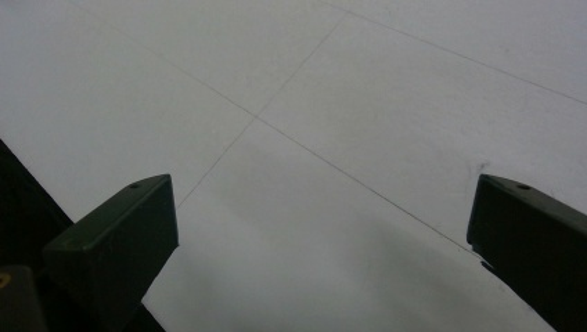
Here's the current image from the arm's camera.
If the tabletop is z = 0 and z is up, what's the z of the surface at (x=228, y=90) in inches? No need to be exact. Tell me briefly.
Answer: Relative to the tabletop, the height of the surface at (x=228, y=90) is 0 in.
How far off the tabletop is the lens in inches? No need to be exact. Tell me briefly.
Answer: The camera is 6 in above the tabletop.
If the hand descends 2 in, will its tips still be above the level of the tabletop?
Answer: No.
